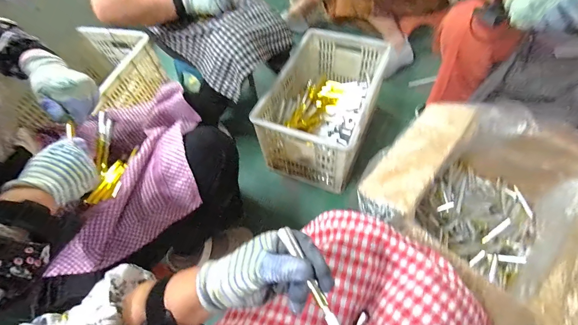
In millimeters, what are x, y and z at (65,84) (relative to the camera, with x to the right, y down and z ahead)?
(-397, -139, 470)

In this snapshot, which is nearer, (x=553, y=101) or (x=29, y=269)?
(x=29, y=269)

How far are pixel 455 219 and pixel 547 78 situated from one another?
20.28 inches

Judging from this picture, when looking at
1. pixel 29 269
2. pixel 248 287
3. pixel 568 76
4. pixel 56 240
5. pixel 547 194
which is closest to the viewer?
pixel 248 287

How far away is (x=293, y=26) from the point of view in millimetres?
1401

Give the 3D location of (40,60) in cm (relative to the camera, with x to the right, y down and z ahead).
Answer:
(-45.1, -18.6, 48.1)

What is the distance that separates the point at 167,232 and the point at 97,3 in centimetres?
60.6

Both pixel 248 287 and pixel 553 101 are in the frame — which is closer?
pixel 248 287

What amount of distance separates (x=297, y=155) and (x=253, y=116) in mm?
176

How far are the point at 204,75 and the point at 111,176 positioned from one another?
1.493 ft

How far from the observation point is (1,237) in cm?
29.7

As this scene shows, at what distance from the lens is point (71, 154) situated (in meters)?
0.401

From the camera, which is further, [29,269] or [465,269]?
[465,269]

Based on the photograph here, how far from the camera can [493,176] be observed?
0.791 m

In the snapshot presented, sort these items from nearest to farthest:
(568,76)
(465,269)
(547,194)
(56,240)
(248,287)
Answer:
(248,287) < (56,240) < (465,269) < (547,194) < (568,76)

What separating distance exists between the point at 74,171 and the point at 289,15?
4.177 feet

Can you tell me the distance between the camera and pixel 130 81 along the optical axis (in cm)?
94.3

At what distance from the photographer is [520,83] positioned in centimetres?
84.8

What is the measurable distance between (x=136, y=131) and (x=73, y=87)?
0.438ft

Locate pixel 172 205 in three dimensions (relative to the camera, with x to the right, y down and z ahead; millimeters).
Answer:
(-212, 77, 481)

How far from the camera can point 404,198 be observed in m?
0.547

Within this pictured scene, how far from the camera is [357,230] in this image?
17.11 inches

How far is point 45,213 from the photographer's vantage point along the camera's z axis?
1.162ft
